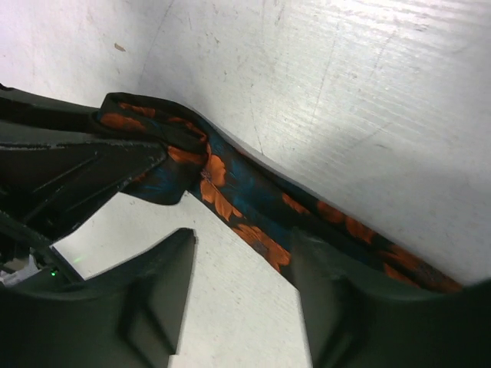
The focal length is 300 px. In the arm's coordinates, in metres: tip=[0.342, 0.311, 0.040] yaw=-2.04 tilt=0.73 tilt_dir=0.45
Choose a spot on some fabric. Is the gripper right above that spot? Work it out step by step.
Fabric: pixel (259, 205)
Where the gripper would land: (265, 200)
Gap right in the picture ≈ -0.004 m
Gap up in the picture ≈ -0.004 m
Picture right, in the arm's axes = (cos(yaw), sin(yaw)) = (cos(-2.04), sin(-2.04)) = (-0.452, -0.892)
Picture up, in the arm's axes = (-sin(yaw), cos(yaw)) = (0.892, -0.452)
Move = gap right × picture right + gap up × picture up = -0.004 × (-0.452, -0.892) + (-0.004) × (0.892, -0.452) = (-0.002, 0.005) m
Goal = tip + move = (0.342, 0.311) + (-0.002, 0.005) = (0.340, 0.316) m
Length of the move = √((-0.002)² + 0.005²) = 0.005 m
Lined up (within 0.02 m)? 0.005 < 0.02, so yes
